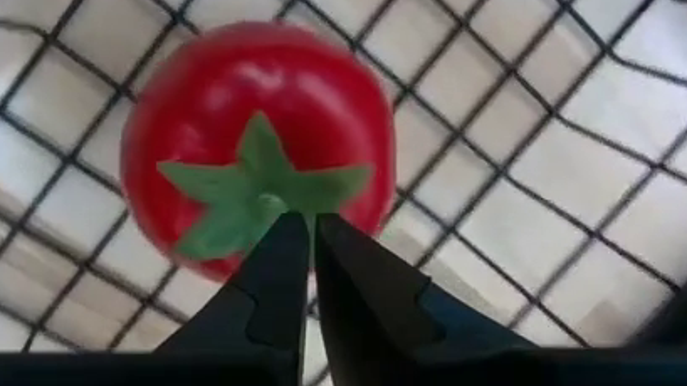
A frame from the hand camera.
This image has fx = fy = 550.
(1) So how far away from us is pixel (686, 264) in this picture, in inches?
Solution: The estimated depth of pixel (686, 264) from the camera is 10.1in.
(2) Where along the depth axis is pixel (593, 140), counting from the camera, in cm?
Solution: Pixel (593, 140) appears at a camera distance of 22.1cm.
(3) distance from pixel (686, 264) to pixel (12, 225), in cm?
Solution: The direct distance between pixel (686, 264) and pixel (12, 225) works out to 26.7cm.
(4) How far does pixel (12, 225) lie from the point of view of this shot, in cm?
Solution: In camera coordinates, pixel (12, 225) has a depth of 16.6cm.
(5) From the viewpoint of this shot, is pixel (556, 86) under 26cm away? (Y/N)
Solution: Y
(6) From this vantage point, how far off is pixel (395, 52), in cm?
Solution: The distance between the lens and pixel (395, 52) is 18.5cm.
